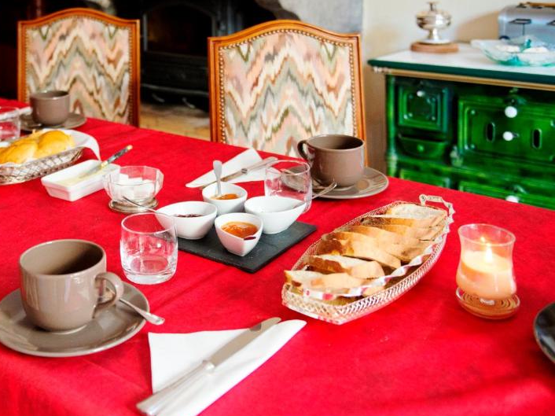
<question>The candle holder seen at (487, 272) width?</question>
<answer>6.2 cm</answer>
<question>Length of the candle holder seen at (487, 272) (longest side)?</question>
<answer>10.4 cm</answer>
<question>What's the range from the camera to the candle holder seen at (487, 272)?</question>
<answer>120.8 cm</answer>
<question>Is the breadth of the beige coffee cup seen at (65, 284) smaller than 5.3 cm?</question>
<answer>no</answer>
